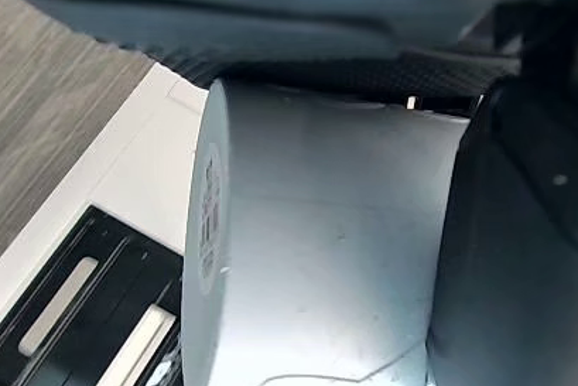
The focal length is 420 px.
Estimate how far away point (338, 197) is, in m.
0.076
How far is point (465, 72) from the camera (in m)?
0.073
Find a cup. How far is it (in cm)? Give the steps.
Location: (322, 270)
Endpoints: (296, 375), (338, 99)
Apparent size = √((338 − 296)² + (375 − 99)²) = 279 px
Real size ≈ 5.3 cm
Distance = focal length × real size ÷ apparent size = 420 × 5.3 ÷ 279 = 8.0 cm
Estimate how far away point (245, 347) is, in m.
0.073
